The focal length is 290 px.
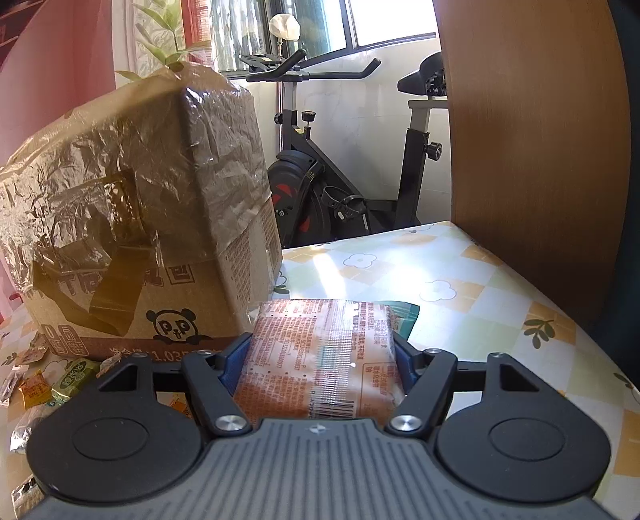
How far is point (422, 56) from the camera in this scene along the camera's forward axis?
843 millimetres

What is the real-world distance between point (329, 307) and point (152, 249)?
128 millimetres

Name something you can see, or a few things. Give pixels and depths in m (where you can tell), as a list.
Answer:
- exercise bike (320, 180)
- wide orange bread packet (320, 360): 0.110 m
- wooden panel (532, 160): 0.272 m

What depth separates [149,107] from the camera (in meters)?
0.138

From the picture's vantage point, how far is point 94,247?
17.6cm

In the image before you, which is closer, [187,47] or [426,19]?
[187,47]

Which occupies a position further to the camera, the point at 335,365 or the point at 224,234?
the point at 224,234

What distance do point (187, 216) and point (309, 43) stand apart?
1.712 m

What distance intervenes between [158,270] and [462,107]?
43.9 centimetres

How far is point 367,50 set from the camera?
1.001m

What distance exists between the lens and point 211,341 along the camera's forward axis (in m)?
0.214

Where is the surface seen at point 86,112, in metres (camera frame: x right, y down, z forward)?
(-0.151, -0.099, 0.132)

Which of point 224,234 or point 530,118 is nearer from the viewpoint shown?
point 224,234

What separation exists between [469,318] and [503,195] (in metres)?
0.205

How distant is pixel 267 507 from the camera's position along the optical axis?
3.4 cm

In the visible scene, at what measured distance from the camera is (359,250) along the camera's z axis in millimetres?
409

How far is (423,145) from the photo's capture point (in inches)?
29.96

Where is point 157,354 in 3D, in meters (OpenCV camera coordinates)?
(-0.140, 0.079, 0.226)
